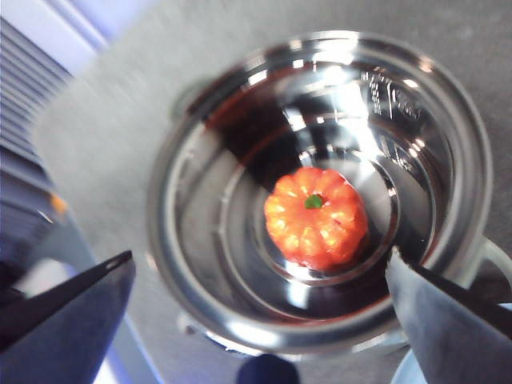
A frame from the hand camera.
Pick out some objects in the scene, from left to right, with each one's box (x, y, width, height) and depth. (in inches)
1. stainless steel pot: [148, 31, 344, 327], 11.5 in
2. orange toy pumpkin: [264, 167, 103, 103], 10.2 in

